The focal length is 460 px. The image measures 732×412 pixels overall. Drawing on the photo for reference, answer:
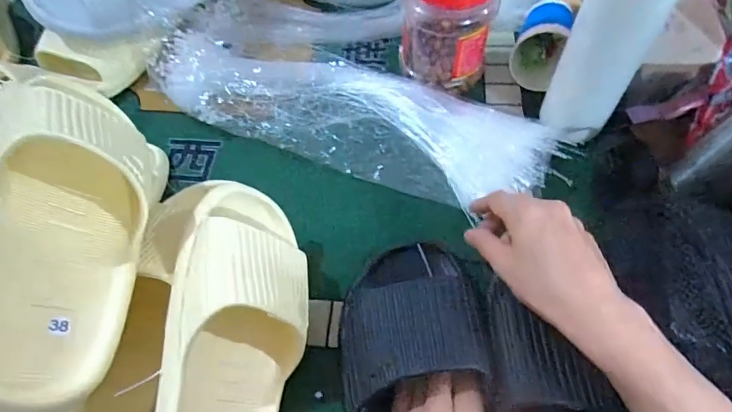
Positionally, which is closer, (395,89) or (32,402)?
(32,402)

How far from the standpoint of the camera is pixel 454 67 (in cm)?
47.7

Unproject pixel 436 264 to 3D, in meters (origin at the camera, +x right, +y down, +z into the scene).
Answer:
(0.059, 0.049, 0.385)

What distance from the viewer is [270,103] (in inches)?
19.66

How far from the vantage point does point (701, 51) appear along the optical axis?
0.466m

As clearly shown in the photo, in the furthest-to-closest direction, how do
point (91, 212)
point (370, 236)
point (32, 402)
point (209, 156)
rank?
1. point (209, 156)
2. point (370, 236)
3. point (91, 212)
4. point (32, 402)

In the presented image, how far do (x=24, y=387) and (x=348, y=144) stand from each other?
32.6 centimetres

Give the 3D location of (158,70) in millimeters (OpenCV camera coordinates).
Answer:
(-215, -140, 476)

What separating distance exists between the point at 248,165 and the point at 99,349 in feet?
0.766

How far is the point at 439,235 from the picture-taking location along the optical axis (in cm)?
42.2

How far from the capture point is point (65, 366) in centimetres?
26.9

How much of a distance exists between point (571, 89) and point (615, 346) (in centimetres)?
26.9

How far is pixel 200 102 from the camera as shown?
1.573 feet

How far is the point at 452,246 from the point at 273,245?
0.533ft

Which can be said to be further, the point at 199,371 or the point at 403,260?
the point at 403,260

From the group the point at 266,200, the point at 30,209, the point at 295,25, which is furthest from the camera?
the point at 295,25

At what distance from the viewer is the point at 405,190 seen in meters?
0.450

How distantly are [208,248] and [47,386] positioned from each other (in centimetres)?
11.7

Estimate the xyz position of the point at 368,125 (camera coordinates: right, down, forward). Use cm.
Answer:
(0.3, -8.5, 48.5)

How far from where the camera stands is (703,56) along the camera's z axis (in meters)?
0.466

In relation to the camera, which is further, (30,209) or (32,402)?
(30,209)

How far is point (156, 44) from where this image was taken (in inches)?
18.62

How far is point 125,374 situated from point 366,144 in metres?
0.303
